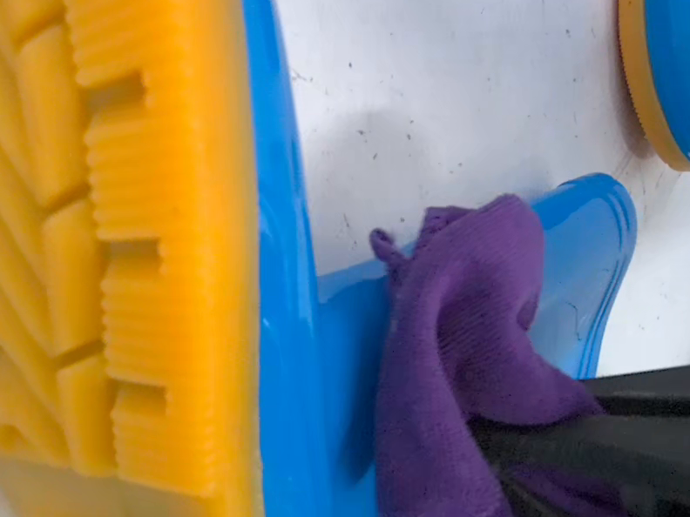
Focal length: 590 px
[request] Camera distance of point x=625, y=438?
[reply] I'd estimate 162 millimeters.
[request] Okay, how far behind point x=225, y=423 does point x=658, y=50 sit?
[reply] My estimate is 274 millimeters.
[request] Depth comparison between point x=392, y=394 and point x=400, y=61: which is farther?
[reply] Farther: point x=400, y=61
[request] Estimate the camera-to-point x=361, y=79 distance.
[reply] Looks like 206 millimeters.
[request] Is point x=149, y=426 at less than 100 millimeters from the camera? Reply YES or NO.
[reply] YES.
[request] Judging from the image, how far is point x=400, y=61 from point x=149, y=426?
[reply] Looks like 178 millimeters.
